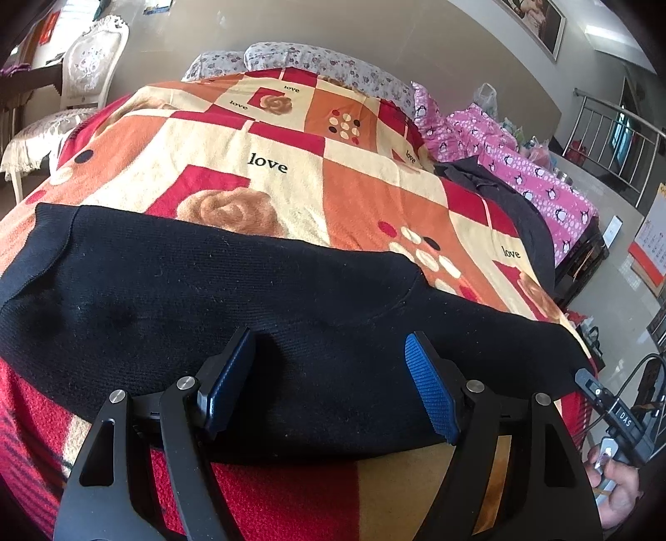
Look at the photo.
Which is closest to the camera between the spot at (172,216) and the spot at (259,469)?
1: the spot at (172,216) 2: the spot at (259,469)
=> 2: the spot at (259,469)
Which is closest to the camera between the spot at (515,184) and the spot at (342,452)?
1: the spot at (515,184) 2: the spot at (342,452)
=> 2: the spot at (342,452)
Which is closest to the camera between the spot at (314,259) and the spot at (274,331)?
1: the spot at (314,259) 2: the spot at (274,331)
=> 2: the spot at (274,331)
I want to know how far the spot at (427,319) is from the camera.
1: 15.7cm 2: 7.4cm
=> 1: 15.7cm
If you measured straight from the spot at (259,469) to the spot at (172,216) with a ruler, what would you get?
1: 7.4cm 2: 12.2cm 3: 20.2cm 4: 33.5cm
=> 3: 20.2cm
